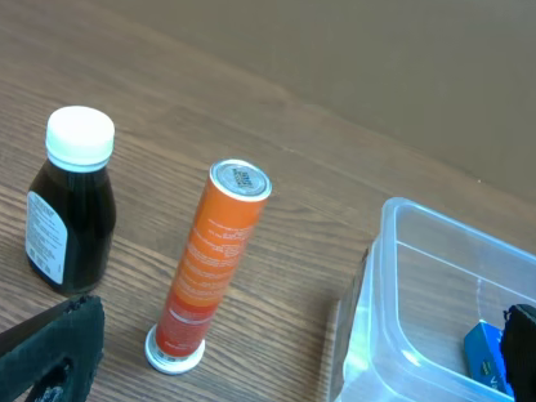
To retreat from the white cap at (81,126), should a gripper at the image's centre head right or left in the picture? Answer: right
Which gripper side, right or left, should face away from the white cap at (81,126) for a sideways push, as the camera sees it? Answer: right
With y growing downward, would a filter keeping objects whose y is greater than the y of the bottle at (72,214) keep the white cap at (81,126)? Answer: no
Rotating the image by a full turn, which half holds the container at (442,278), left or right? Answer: right
